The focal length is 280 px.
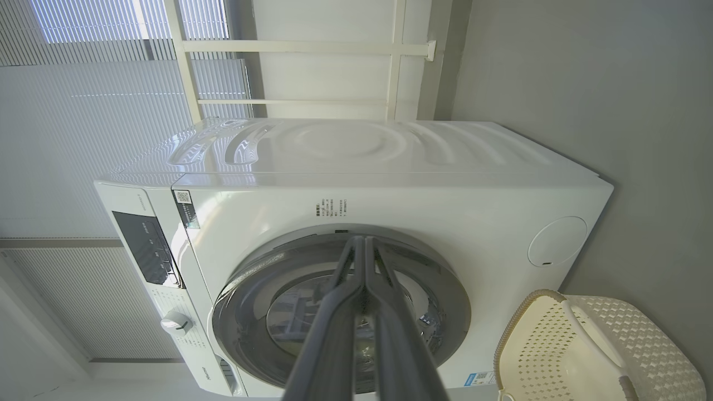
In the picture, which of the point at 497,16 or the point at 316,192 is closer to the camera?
the point at 316,192

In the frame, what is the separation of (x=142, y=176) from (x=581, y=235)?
68.7 centimetres

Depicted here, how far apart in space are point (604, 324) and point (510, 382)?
0.260 m

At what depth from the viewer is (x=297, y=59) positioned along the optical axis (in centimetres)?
101.5

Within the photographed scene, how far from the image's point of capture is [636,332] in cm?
31.4

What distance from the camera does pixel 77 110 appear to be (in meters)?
1.096

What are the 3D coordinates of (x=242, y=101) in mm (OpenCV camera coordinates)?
(-446, -388, 1065)

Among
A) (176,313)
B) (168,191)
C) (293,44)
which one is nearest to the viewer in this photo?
(168,191)

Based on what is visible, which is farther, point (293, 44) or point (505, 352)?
point (293, 44)

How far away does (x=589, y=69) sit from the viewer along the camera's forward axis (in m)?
0.462

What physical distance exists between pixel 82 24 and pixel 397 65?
1.198 metres

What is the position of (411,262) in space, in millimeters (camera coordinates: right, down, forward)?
(79, 90, 392)

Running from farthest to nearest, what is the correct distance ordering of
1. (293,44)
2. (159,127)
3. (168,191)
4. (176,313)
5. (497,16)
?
(159,127)
(293,44)
(497,16)
(176,313)
(168,191)

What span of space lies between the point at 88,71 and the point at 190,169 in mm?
1141

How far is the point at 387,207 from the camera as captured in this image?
1.282 ft

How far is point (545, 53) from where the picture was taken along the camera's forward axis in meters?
0.570

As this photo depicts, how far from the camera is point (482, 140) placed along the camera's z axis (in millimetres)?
523

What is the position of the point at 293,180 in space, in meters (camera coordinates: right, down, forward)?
(-0.086, -0.026, 0.375)

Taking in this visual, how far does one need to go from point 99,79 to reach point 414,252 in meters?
1.411

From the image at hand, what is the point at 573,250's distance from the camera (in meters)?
0.465

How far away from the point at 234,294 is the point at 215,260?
0.198ft

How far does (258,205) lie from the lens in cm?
37.4

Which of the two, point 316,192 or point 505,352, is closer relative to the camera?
point 316,192
